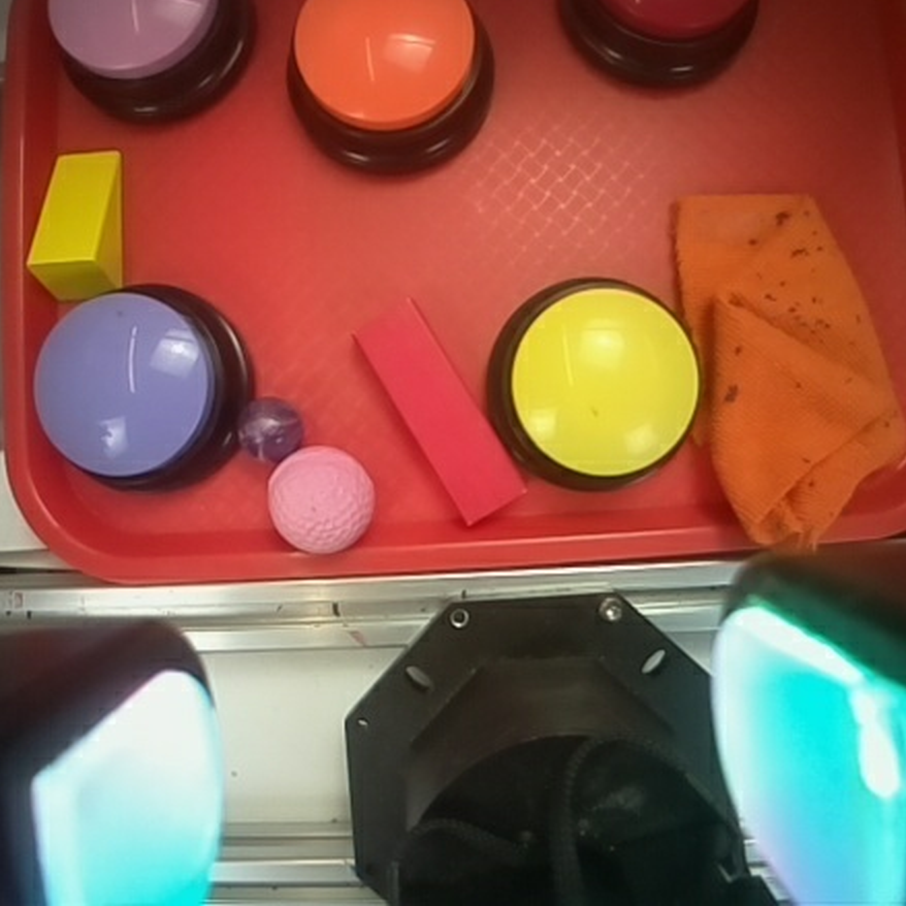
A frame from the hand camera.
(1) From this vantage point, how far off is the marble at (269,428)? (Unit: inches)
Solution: ~10.2 in.
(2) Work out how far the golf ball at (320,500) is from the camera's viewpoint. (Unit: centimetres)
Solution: ~24.9 cm.
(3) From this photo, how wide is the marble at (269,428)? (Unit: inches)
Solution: ~1.0 in.
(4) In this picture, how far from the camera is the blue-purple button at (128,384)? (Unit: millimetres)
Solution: ~247 mm.
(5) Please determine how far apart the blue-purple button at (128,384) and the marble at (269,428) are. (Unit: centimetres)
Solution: ~5.3 cm.
